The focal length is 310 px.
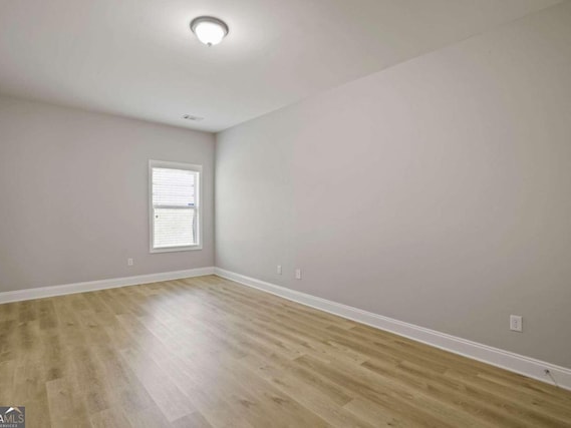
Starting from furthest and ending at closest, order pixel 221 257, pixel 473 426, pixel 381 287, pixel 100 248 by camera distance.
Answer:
pixel 221 257 > pixel 100 248 > pixel 381 287 > pixel 473 426

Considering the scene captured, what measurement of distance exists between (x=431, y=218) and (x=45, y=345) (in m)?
3.61

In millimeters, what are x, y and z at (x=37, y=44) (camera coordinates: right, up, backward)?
(-2147, 1469, -2681)

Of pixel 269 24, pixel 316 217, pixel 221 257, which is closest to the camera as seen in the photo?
pixel 269 24

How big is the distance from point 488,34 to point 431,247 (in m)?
1.78

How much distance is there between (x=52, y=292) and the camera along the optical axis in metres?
4.25

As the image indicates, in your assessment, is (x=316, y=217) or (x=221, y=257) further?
(x=221, y=257)

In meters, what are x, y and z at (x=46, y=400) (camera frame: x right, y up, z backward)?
(-1.48, -1.16, -1.92)

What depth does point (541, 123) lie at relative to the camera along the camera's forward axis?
226 cm

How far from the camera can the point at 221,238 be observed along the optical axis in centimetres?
570

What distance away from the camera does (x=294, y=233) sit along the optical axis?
422 cm

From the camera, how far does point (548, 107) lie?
7.32 feet

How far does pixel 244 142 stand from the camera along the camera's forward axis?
5122 mm

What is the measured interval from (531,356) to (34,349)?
3.95 metres

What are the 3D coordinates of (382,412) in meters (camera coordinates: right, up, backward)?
(0.58, -1.18, -1.86)

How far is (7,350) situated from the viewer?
103 inches

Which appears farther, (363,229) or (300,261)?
(300,261)

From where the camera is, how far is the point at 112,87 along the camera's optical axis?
3628 millimetres

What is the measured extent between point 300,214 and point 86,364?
8.91 ft

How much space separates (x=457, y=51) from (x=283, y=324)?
9.89 ft

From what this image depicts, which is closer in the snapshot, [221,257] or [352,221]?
[352,221]

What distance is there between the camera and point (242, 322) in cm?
334

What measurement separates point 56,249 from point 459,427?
492 centimetres
